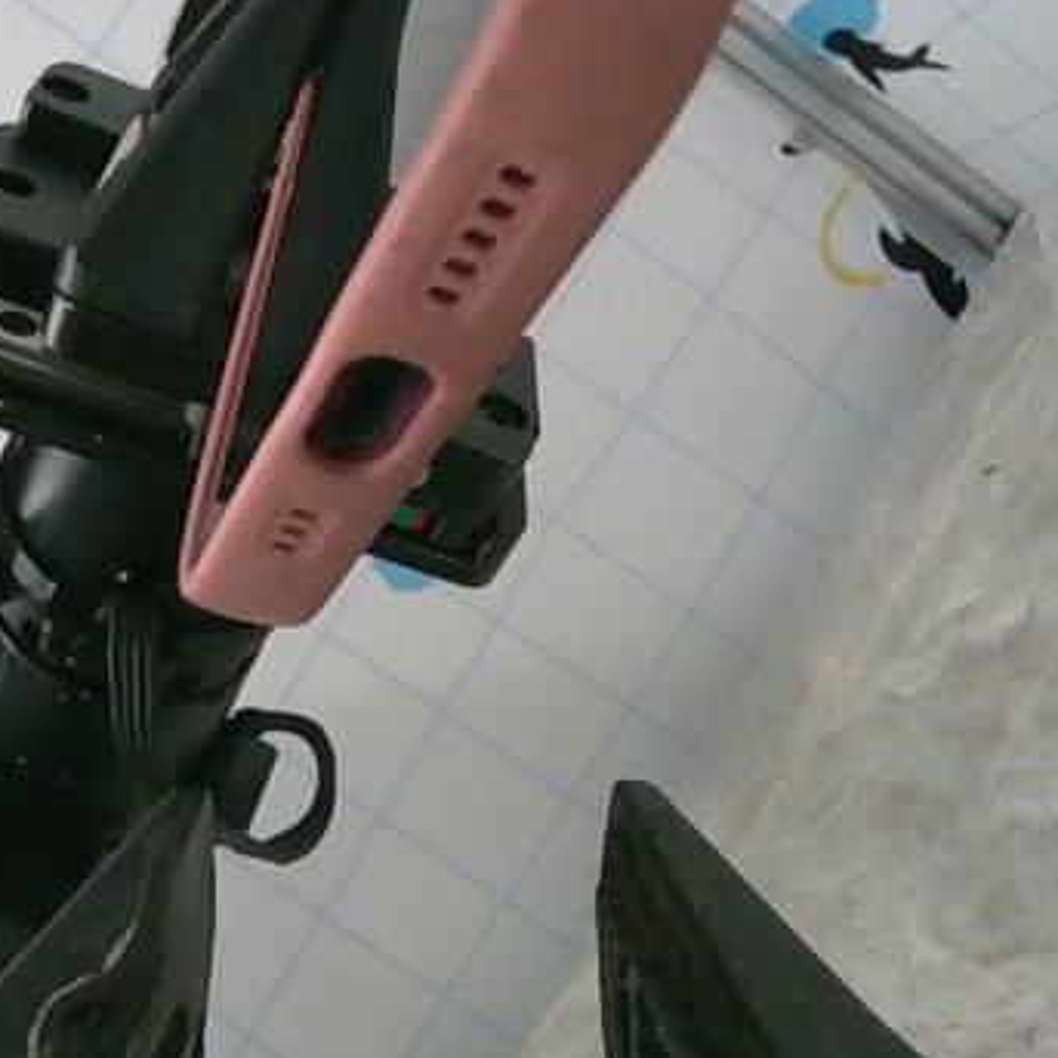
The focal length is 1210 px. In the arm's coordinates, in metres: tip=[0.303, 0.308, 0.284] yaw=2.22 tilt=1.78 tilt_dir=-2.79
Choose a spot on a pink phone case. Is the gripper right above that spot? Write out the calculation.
Pink phone case: at (596, 41)
Spot straight below the gripper: right of the picture
Error right in the picture ≈ 0.051 m (as if seen from straight overhead; perspective puts the point's pixel left of the landing spot)
Error up in the picture ≈ -0.034 m
Picture right, in the arm's axes = (cos(yaw), sin(yaw)) = (cos(2.22), sin(2.22)) = (-0.605, 0.797)
Picture up, in the arm's axes = (-sin(yaw), cos(yaw)) = (-0.797, -0.605)
Move = error right · picture right + error up · picture up = 0.051 · (-0.605, 0.797) + (-0.034) · (-0.797, -0.605) = (-0.004, 0.061) m
New position = tip + move = (0.303, 0.308) + (-0.004, 0.061) = (0.299, 0.369) m
Length of the move = √((-0.004)² + 0.061²) = 0.061 m
Lined up (within 0.02 m)? 0.061 ≥ 0.02, so no
